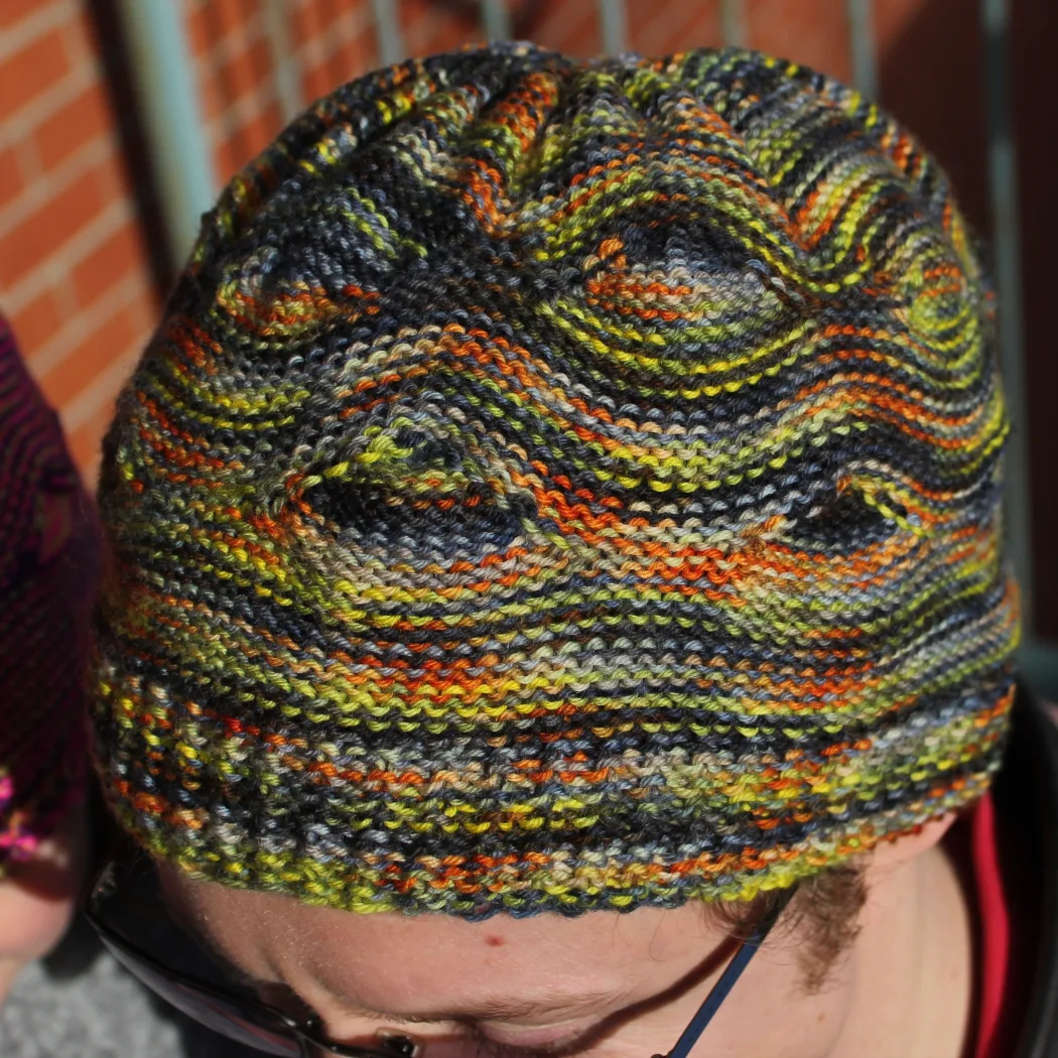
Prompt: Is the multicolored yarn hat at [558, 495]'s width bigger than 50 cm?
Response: no

